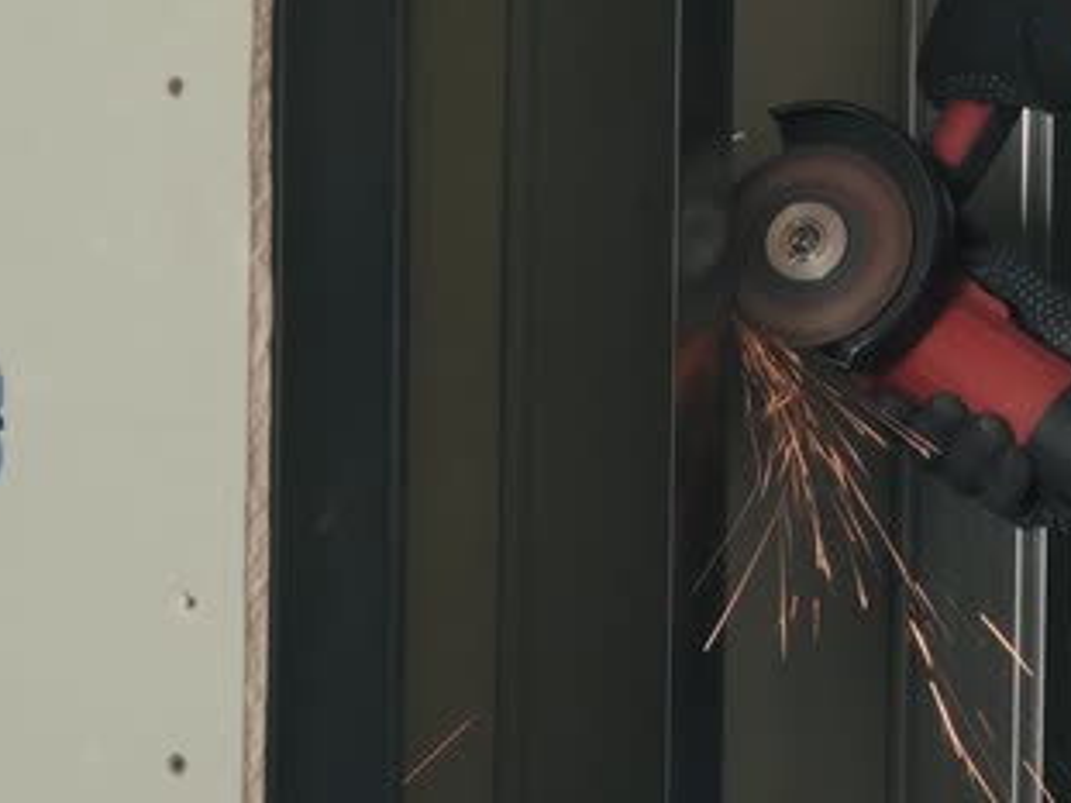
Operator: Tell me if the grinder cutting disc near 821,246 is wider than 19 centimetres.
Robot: No.
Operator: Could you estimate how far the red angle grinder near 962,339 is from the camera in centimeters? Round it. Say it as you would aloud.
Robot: One hundred sixty-seven centimetres.
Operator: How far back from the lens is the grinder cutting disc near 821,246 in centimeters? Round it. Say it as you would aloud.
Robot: One hundred sixty-five centimetres.
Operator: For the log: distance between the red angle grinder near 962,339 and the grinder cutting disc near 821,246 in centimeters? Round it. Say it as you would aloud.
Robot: Ten centimetres.
